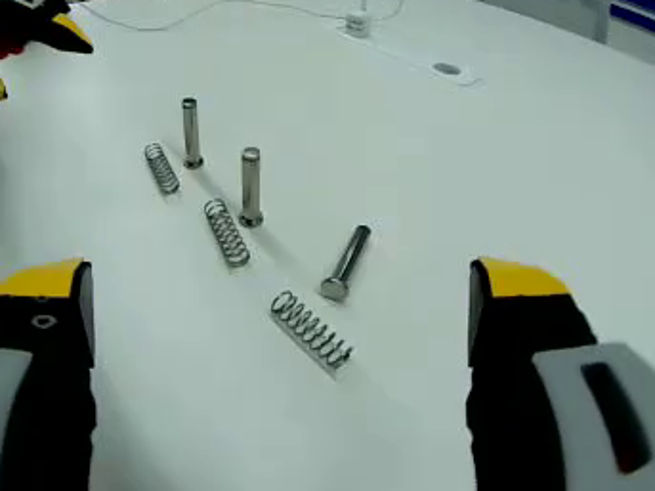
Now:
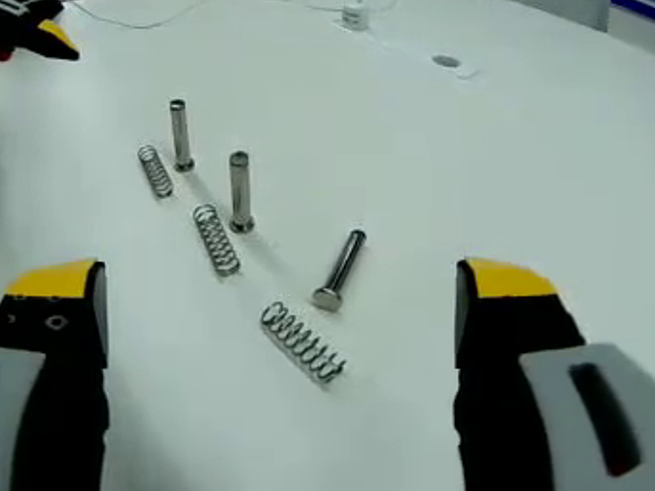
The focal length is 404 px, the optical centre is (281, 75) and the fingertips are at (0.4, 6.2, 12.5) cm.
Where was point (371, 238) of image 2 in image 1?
[375, 234]
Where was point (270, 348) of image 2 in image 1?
[279, 336]
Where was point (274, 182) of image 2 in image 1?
[280, 179]
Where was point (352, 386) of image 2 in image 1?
[358, 375]
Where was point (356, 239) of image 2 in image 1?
[361, 234]
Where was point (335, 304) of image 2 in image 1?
[341, 294]
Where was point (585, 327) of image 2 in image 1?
[595, 327]
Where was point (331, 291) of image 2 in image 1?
[338, 281]
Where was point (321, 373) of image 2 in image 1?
[329, 360]
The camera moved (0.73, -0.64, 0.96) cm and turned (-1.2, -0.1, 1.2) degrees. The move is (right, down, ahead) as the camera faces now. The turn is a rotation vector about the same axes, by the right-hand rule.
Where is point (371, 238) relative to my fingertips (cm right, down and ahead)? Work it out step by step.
In image 1: (375, 234)
Lens distortion: large, but it mostly cancels out here
Corrected for the turn = (375, 234) rotated by (1.2, 0.1, -1.2) degrees = (378, 222)
Parallax in y = 222 − 238 = -16 px
Pixels from centre = 222 − 75 = 147 px
Depth = (focal length × move down − pixels from centre × move ahead) ÷ parallax = (404 × (-0.64) − 147 × 0.96) ÷ (-16) = (-258.56 − 141.12) ÷ (-16) = -399.68 ÷ (-16) = 25.0 cm
Right of the camera ≈ 6.0 cm
Down from the camera ≈ 10.9 cm
From the fingertips = (right, down, depth) − fingertips = (6.0, 10.9, 25.0) − (0.4, 6.2, 12.5) = (5.6, 4.7, 12.5) cm
Between the fingers? no
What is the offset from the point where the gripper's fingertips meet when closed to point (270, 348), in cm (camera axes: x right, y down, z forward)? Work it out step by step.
In image 1: (279, 336)
Lens distortion: too large to triangulate
Depth ≈ 17.4 cm
Right of the camera ≈ -0.6 cm
Down from the camera ≈ 14.1 cm
From the fingertips = (right, down, depth) − fingertips = (-0.6, 14.1, 17.4) − (0.4, 6.2, 12.5) = (-1.0, 7.9, 4.9) cm
Between the fingers? no
